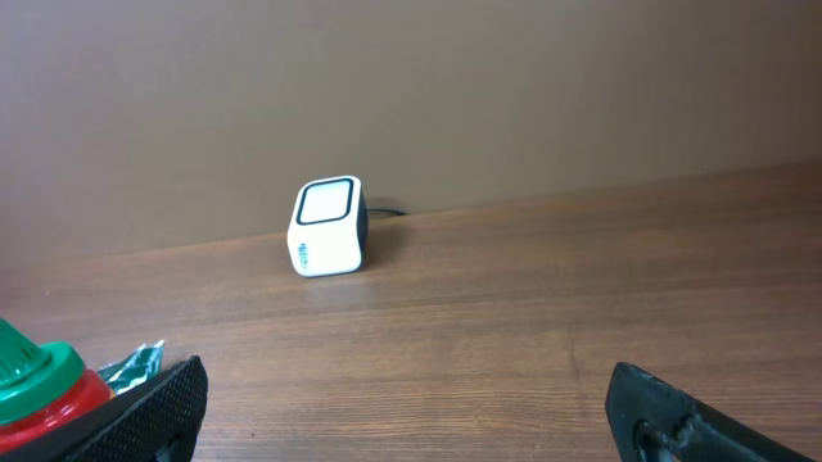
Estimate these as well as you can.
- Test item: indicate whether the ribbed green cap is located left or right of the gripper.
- Left
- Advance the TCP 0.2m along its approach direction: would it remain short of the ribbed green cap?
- No
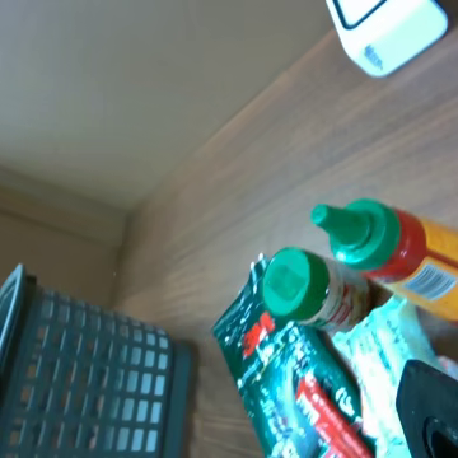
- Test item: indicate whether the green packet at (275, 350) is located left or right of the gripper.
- Right
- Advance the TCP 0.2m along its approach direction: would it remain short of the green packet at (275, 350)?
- Yes
